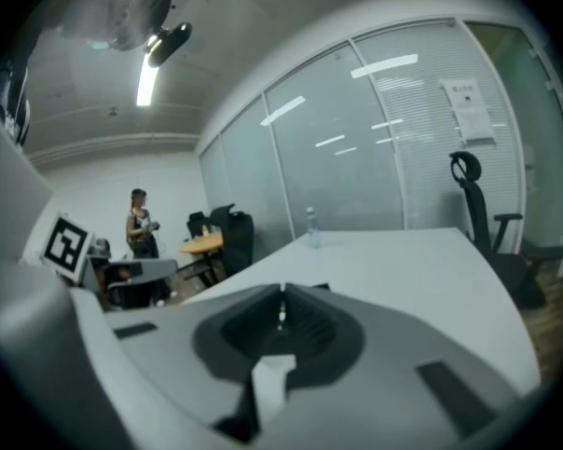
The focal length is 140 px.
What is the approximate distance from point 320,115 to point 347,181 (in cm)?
64.8

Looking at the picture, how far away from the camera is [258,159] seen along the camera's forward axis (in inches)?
64.04

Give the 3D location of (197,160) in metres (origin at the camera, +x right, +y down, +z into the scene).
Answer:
(-2.028, -1.515, 2.876)

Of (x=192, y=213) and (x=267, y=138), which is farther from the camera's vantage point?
(x=192, y=213)

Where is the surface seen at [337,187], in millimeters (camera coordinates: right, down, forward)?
(486, -318, 1135)

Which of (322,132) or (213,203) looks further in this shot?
(213,203)

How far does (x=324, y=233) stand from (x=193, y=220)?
285.2 centimetres

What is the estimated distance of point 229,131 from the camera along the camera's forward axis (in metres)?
1.857

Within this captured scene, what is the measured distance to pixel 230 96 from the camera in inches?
64.83

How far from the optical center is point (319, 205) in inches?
50.97

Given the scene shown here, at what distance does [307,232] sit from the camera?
4.823 ft

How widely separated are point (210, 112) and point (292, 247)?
2.991 metres

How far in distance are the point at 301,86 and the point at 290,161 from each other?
79.6 cm

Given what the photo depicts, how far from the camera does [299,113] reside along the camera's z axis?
1124 millimetres

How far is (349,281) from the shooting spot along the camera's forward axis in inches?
17.41

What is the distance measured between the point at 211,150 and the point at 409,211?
3.084m

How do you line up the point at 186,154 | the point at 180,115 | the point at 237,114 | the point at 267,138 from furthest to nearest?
the point at 186,154
the point at 180,115
the point at 237,114
the point at 267,138

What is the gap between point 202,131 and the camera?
242.0 cm

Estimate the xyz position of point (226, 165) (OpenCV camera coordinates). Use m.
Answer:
(-0.924, -0.981, 2.124)

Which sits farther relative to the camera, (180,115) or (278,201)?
(180,115)

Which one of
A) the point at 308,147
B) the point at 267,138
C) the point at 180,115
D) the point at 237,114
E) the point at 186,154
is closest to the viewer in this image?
the point at 308,147

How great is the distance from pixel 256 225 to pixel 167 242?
209.4cm

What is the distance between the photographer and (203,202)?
2978mm
